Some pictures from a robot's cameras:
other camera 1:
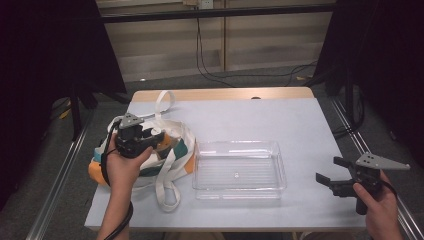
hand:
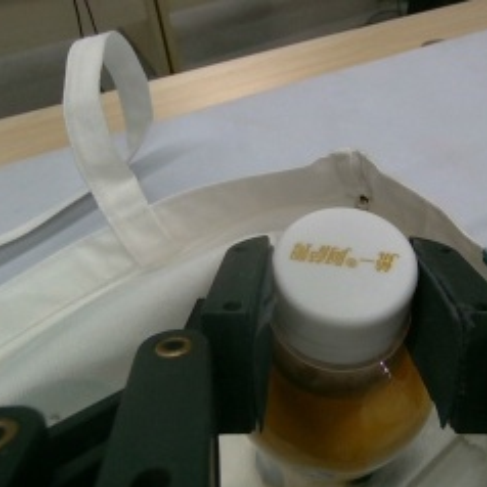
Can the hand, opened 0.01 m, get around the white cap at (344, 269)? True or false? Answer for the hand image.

False

